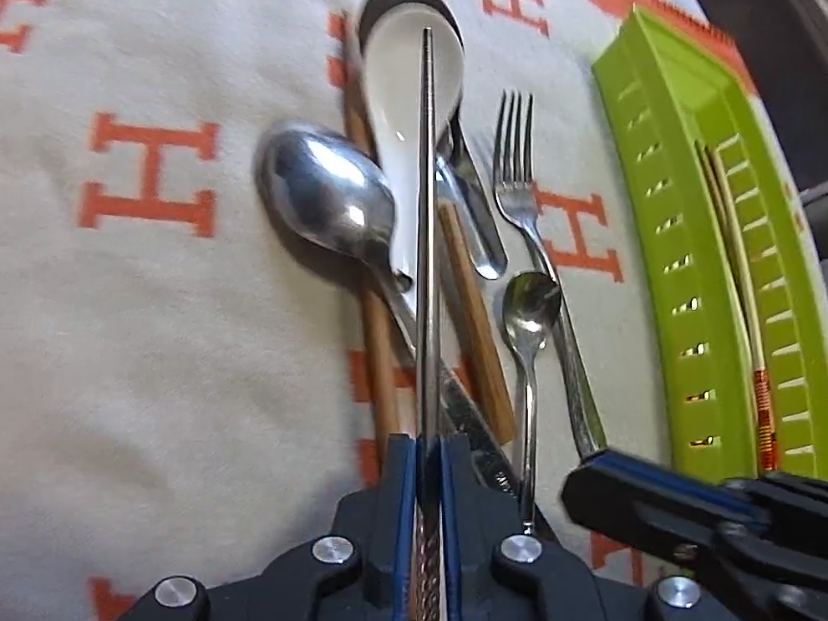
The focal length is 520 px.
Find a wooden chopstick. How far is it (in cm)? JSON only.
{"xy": [473, 323], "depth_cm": 16.9}
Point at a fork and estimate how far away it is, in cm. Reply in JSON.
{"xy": [515, 188], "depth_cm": 20.5}
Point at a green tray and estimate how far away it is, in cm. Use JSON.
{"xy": [673, 101], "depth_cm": 20.9}
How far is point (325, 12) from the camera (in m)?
0.191
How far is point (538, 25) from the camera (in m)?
0.255
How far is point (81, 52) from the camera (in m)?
0.139
